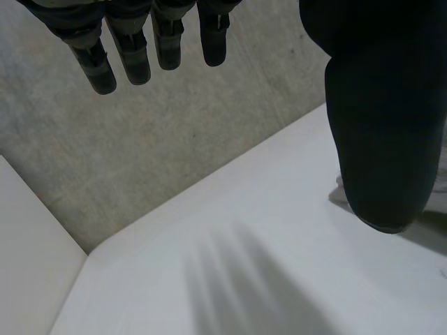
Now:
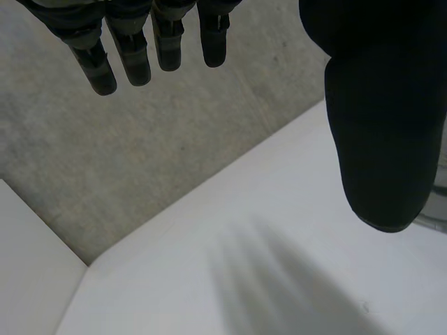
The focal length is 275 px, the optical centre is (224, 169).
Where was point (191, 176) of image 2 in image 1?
[201, 165]
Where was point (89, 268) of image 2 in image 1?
[89, 257]
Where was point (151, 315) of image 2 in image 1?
[174, 296]
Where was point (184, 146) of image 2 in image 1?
[196, 134]
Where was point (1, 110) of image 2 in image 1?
[6, 82]
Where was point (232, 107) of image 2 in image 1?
[247, 97]
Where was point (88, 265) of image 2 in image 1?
[88, 254]
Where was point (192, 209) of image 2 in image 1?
[204, 196]
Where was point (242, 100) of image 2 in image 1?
[256, 90]
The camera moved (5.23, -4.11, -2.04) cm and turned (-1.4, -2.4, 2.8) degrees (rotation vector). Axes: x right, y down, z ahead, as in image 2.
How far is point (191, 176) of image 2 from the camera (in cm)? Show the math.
Same point in image 1: (201, 165)
Lens distortion: small
Without the rotation = (201, 165) rotated by (1.4, 2.4, -2.8) degrees = (212, 159)
Shift in x = 212 - 191 = 21 px
Pixels from centre = 212 - 224 = -12 px
Depth = (focal length * move right - pixels from centre * move ahead) / shift = (275 * 5.23 - (-12) * (-2.04)) / 21 = (1438.25 - 24.48) / 21 = 1413.77 / 21 = 67.3 cm
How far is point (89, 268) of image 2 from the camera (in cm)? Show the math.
Same point in image 1: (89, 257)
Lens distortion: small
Without the rotation = (89, 257) rotated by (1.4, 2.4, -2.8) degrees = (108, 254)
Shift in x = 108 - 89 = 19 px
Pixels from centre = 108 - 224 = -116 px
Depth = (focal length * move right - pixels from centre * move ahead) / shift = (275 * 5.23 - (-116) * (-2.04)) / 19 = (1438.25 - 236.64) / 19 = 1201.61 / 19 = 63.2 cm
